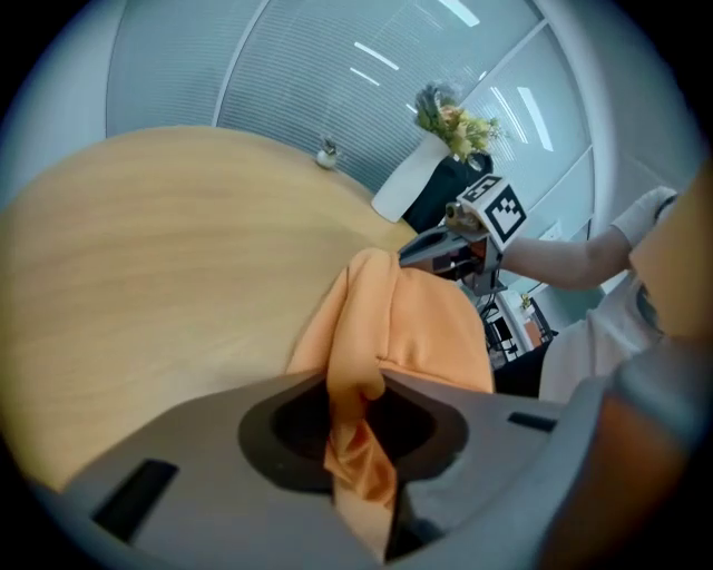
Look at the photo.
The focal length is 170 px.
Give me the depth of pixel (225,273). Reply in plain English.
The camera sees pixel (225,273) at a depth of 12.5 cm.
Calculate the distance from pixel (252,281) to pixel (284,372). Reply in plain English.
The distance of pixel (252,281) from pixel (284,372) is about 8.3 cm.
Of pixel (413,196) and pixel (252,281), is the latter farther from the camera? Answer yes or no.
No
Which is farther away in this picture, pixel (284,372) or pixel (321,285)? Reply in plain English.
Comparing pixel (284,372) with pixel (321,285), the object at greater depth is pixel (321,285).
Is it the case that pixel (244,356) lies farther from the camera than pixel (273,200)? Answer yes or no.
No
